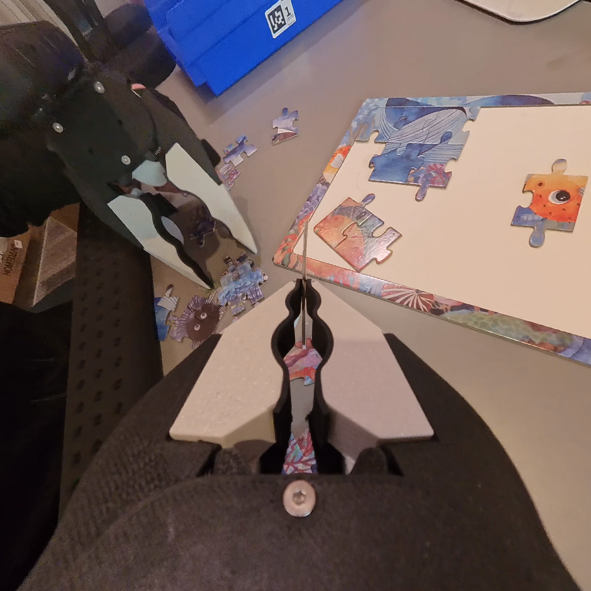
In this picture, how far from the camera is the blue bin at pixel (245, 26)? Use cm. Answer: Roughly 39.6 centimetres from the viewpoint.
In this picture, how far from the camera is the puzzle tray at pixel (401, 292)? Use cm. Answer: Roughly 20.4 centimetres from the viewpoint.
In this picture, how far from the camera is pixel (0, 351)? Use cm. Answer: Roughly 27.4 centimetres from the viewpoint.
